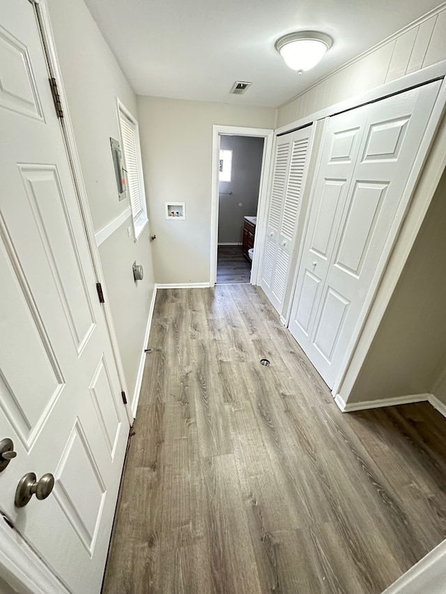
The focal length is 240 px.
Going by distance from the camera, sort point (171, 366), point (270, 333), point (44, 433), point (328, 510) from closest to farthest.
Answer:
point (44, 433), point (328, 510), point (171, 366), point (270, 333)

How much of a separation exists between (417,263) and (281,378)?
135 centimetres

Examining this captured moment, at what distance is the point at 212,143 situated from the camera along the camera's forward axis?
9.59 ft

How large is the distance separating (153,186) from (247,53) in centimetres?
177

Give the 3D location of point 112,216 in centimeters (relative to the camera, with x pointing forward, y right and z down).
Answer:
(152, -69, -50)

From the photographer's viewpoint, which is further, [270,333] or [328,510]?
[270,333]

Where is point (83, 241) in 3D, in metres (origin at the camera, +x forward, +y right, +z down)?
(1.02, -0.59, -0.23)

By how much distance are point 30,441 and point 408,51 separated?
2292mm

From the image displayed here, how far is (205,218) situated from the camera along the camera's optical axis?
329 cm

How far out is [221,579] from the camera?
3.53 ft

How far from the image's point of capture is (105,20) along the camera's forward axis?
1306 mm

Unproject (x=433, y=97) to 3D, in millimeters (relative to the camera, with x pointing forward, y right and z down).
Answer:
(1143, 998, -947)

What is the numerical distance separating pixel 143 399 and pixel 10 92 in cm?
185

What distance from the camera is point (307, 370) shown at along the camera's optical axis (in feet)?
7.39

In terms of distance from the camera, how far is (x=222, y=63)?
1753 mm

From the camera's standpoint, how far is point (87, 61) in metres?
1.20

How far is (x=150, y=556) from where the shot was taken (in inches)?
44.4

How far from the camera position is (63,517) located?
2.48 feet

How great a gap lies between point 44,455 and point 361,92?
244cm

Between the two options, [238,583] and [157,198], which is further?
[157,198]

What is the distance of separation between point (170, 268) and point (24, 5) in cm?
291

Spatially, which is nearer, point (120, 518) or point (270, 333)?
point (120, 518)

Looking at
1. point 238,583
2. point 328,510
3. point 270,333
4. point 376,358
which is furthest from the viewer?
point 270,333
